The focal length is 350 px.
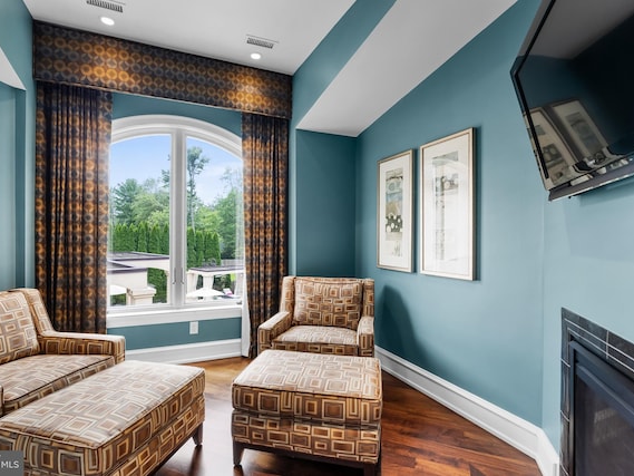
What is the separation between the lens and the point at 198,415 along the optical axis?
1952 mm

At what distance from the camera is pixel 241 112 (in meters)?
3.46

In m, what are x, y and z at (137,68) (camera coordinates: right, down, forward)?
(-1.51, -1.43, 2.93)

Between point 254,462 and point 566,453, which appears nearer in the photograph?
point 566,453

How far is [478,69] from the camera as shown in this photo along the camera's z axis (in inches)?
91.2

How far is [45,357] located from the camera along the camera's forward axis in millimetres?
2108

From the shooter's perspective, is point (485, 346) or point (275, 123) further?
point (275, 123)

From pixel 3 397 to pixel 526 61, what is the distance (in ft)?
8.61

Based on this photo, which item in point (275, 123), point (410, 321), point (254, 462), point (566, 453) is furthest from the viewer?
point (275, 123)

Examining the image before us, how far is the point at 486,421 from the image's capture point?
2.25 meters

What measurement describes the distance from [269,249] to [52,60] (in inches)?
91.6

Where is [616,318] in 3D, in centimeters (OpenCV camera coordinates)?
(96, 26, 118)

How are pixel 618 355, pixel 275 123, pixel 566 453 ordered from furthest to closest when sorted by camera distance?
pixel 275 123 → pixel 566 453 → pixel 618 355

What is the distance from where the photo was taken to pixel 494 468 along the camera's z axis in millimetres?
1880

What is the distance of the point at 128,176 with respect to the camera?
3.28m

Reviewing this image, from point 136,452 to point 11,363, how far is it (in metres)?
1.13

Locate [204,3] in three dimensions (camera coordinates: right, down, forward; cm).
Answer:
(-79, -165, 247)

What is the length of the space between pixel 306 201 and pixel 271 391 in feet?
6.89

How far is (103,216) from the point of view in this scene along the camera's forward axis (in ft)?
9.67

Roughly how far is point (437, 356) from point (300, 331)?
104 centimetres

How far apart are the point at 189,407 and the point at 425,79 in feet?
9.13

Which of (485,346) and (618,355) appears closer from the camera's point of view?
(618,355)

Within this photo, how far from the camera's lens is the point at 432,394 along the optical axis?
269 centimetres
